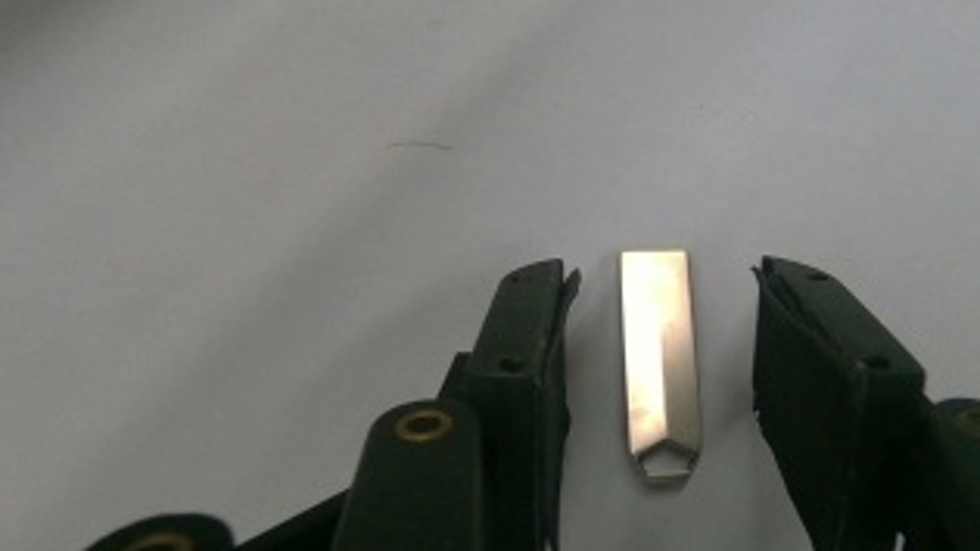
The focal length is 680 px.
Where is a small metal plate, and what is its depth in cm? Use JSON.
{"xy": [651, 269], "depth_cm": 11.7}
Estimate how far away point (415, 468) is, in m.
0.062
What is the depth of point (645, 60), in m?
0.133
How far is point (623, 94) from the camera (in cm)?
13.1
